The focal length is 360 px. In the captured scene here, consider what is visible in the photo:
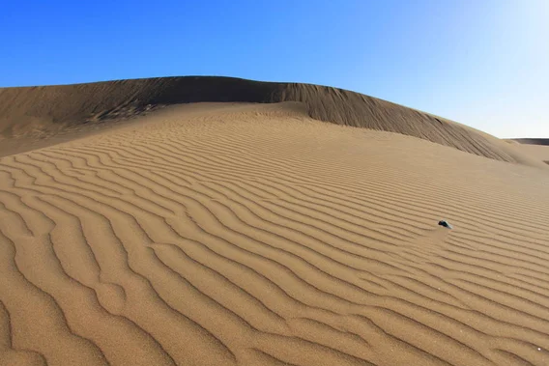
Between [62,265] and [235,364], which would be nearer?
[235,364]

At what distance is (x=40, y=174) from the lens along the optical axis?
13.8 feet

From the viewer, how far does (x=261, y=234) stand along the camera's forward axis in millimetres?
2827

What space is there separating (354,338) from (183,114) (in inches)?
614

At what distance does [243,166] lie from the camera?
5.20 meters

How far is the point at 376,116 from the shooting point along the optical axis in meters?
18.9

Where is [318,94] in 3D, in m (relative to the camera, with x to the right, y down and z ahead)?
(2.53, -5.12, 20.52)

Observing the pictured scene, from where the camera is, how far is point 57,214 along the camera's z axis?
9.61 feet

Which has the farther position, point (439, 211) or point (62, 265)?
point (439, 211)

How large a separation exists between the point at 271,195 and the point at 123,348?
245cm

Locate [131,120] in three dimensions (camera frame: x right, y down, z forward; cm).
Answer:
(-734, -324, 1837)

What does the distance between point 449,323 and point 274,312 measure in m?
0.93

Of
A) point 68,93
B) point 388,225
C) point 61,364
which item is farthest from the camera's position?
point 68,93

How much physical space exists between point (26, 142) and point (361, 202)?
1728cm

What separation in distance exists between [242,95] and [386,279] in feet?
71.7

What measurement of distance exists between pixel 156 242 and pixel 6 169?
10.5ft

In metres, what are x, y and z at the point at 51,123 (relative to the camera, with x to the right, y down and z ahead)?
(-12.97, -3.49, 20.76)

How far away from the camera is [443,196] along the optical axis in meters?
4.58

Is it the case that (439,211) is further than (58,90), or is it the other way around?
(58,90)

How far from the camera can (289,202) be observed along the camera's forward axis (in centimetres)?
367

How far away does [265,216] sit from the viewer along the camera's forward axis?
10.5ft

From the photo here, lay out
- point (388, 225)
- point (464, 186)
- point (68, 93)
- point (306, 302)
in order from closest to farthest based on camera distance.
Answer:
1. point (306, 302)
2. point (388, 225)
3. point (464, 186)
4. point (68, 93)

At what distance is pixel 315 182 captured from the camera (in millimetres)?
4586
